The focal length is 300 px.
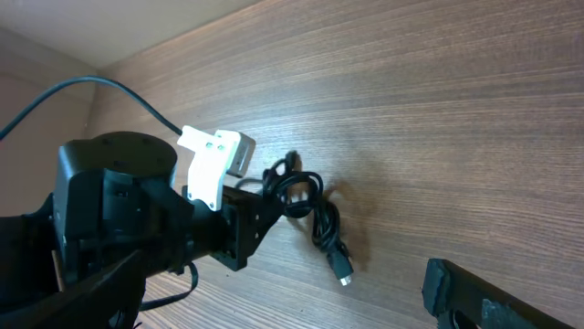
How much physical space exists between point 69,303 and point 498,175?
0.339 m

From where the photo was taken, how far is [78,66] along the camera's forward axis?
890mm

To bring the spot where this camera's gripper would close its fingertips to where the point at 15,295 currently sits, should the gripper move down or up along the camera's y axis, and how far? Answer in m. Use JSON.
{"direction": "down", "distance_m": 0.042}

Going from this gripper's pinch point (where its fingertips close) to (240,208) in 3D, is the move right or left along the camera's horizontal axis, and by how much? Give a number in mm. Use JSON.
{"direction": "left", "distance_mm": 44}

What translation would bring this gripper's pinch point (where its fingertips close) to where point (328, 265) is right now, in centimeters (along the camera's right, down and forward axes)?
(5.0, 9.2, 27.5)

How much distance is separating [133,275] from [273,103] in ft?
1.344

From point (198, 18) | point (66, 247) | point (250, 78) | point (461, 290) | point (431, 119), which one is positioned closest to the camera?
point (461, 290)

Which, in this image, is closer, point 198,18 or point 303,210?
point 303,210

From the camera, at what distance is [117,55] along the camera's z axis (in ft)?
2.724

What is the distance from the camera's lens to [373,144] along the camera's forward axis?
1.205ft

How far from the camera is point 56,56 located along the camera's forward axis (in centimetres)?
84.6

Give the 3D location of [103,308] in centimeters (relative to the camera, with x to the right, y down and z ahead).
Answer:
(-4.7, 3.7, 7.5)

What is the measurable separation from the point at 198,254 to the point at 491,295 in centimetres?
24.3

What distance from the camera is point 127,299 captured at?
8.5 centimetres

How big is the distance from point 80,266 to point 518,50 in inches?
16.84

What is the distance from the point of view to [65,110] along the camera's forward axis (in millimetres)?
866

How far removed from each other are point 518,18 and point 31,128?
1.071 metres

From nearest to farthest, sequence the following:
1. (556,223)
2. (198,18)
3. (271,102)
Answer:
(556,223) → (271,102) → (198,18)

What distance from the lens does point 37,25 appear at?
2.388 feet

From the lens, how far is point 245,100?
51.7 centimetres

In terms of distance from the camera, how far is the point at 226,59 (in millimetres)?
568

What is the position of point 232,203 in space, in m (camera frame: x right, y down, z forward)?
(-0.053, 0.037, 0.275)

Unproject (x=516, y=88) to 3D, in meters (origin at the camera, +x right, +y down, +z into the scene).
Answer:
(0.227, -0.075, 0.292)

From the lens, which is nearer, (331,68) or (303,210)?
(303,210)

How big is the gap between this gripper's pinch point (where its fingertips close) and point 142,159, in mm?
146

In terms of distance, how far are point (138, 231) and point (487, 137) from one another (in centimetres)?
33.0

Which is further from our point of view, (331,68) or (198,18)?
(198,18)
